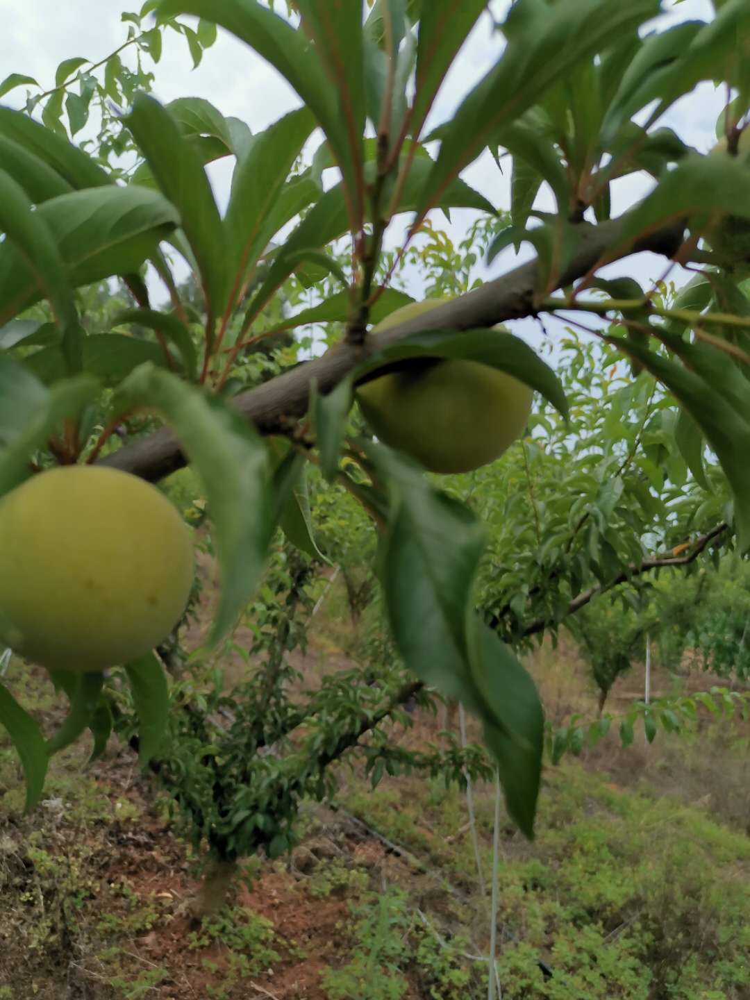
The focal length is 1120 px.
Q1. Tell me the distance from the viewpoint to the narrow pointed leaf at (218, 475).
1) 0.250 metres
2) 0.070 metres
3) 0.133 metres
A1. 1

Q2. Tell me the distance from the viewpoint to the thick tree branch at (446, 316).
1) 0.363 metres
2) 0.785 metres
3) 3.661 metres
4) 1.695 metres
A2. 1

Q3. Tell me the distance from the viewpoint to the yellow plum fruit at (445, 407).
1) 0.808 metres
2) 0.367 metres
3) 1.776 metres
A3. 2

